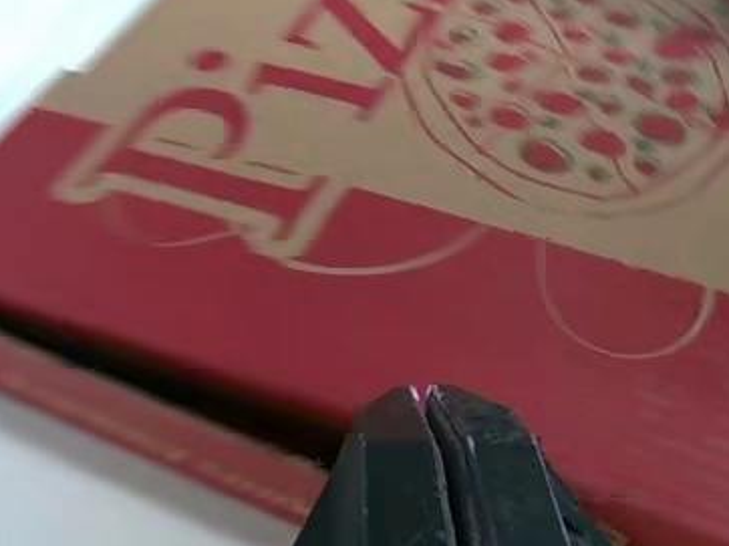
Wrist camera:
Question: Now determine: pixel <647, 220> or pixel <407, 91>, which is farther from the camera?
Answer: pixel <407, 91>

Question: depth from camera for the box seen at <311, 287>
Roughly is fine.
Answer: 0.14 metres

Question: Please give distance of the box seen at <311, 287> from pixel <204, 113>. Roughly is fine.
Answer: 0.06 metres

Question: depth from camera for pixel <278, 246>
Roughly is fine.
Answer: 0.15 metres

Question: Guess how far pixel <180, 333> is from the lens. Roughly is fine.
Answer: 0.13 metres

